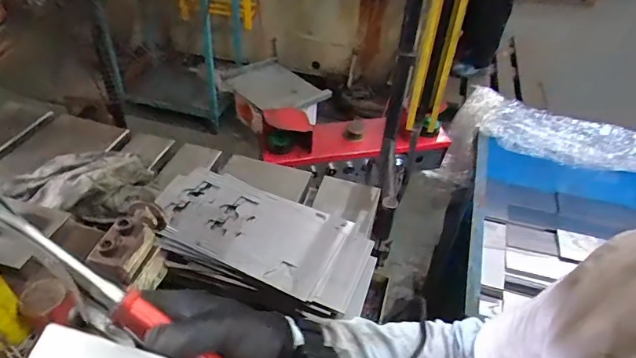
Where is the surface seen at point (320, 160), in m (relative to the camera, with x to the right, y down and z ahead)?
(0.008, -0.054, 1.274)

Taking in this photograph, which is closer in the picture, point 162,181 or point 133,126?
point 162,181

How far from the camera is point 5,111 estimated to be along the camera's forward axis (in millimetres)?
895

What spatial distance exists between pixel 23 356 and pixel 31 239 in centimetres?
21.3

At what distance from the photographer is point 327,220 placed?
0.644 metres

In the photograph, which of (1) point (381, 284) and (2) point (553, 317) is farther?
(1) point (381, 284)

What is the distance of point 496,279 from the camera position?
142.2 centimetres

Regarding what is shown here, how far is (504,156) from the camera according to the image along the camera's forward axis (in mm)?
1598

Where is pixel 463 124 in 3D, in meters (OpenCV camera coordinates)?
(0.525, -0.197, 1.581)

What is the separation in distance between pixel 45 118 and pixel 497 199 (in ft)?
4.675

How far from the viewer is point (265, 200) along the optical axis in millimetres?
666

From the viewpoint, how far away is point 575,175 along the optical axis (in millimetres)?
1601

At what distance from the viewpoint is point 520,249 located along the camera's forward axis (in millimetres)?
1511

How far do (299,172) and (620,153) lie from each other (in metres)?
1.257

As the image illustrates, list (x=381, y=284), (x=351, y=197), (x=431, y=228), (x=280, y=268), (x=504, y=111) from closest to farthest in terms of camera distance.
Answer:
(x=280, y=268), (x=351, y=197), (x=381, y=284), (x=504, y=111), (x=431, y=228)

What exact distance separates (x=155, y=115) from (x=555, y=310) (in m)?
2.543

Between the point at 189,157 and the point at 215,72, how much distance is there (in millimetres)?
1949

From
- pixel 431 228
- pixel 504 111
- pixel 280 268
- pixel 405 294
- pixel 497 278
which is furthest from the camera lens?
pixel 431 228

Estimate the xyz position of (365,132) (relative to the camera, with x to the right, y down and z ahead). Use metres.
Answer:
(0.142, -0.140, 1.311)

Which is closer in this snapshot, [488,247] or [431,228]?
[488,247]

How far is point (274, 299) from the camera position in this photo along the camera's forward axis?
21.81 inches

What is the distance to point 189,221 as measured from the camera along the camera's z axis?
0.620 m

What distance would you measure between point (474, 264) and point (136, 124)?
6.805 ft
